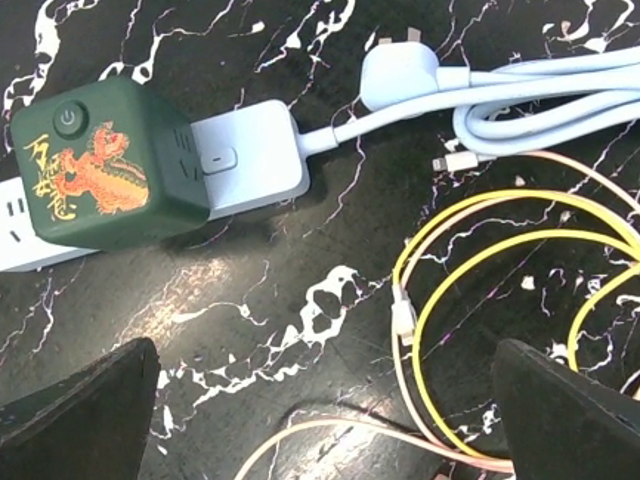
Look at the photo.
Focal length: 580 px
* **point column 235, row 349 distance from lens:** 0.30 m
* **depth reading for point column 241, row 330:** 0.30 m
* **point-to-point distance point column 383, row 25–point column 516, row 3:** 0.07 m
* **point column 275, row 24 camera distance:** 0.31 m
* **point column 516, row 3 distance to camera:** 0.29 m
* **point column 383, row 25 depth value:** 0.30 m
* **distance point column 504, row 282 to point column 275, row 24:** 0.18 m
* **point column 504, row 282 observed depth:** 0.28 m
